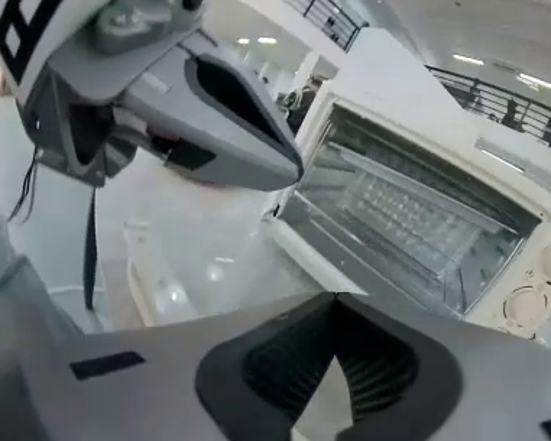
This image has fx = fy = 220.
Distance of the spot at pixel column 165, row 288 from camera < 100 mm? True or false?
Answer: false
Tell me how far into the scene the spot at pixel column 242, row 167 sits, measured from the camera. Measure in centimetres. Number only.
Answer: 11.4
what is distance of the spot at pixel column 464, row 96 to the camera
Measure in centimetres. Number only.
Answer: 330.5
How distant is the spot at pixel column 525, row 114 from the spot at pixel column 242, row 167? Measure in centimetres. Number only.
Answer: 585.8
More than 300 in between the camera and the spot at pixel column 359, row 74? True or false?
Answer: false
